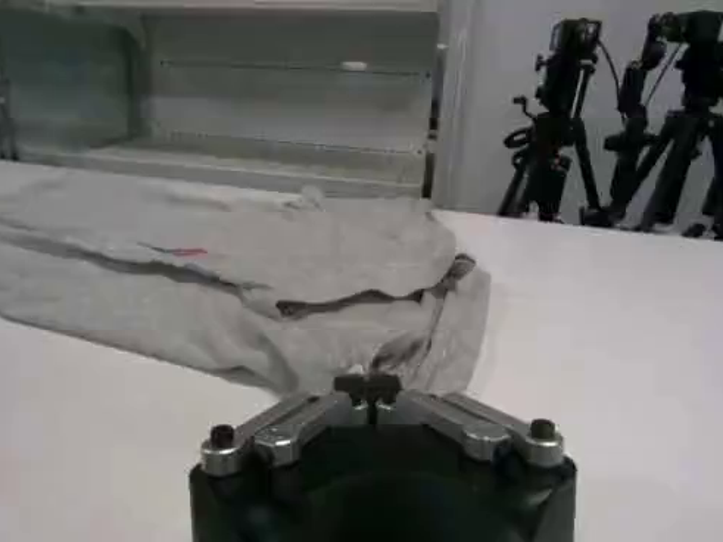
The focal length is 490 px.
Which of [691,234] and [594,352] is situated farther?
[691,234]

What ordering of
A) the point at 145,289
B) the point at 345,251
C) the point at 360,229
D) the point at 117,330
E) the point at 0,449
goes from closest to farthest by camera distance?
1. the point at 0,449
2. the point at 117,330
3. the point at 145,289
4. the point at 345,251
5. the point at 360,229

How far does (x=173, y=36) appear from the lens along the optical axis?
1395mm

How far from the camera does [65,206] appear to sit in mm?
560

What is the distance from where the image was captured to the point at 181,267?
39.4cm

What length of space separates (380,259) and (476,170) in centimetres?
107.0

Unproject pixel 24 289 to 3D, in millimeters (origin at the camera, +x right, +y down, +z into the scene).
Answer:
(-252, 14, 357)

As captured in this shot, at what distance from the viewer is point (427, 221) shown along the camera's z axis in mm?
558

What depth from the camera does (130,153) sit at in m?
1.236

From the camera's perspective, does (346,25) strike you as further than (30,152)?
Yes

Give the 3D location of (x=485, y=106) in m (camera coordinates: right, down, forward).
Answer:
(0.347, -0.460, 1.380)

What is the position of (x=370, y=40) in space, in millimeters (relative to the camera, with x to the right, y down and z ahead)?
(22, -598, 1275)

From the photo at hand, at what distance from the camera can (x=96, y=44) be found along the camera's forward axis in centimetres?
128.5

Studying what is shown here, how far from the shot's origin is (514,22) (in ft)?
4.404

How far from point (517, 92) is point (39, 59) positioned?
1211 mm

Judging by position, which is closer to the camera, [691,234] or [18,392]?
[18,392]

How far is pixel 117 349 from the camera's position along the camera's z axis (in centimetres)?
29.5

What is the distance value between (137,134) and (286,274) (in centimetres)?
131.3

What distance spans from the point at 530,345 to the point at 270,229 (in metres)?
0.304

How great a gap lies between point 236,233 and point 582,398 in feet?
1.196

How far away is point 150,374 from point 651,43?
1.065 meters

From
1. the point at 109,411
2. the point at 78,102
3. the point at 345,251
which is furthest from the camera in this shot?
the point at 78,102

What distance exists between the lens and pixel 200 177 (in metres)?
1.118
